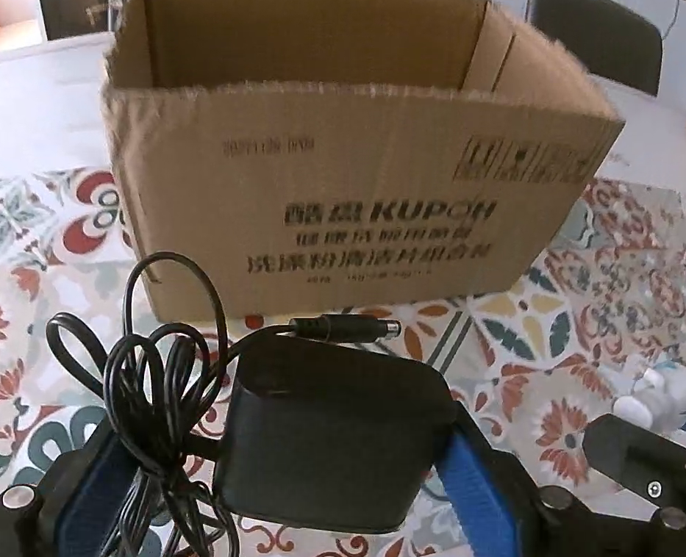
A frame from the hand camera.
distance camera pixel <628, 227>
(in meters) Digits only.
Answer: 0.389
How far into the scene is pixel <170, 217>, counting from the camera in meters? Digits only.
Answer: 0.172
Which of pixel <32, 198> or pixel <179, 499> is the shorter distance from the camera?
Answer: pixel <179, 499>
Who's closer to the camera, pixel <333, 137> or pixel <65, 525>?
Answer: pixel <65, 525>
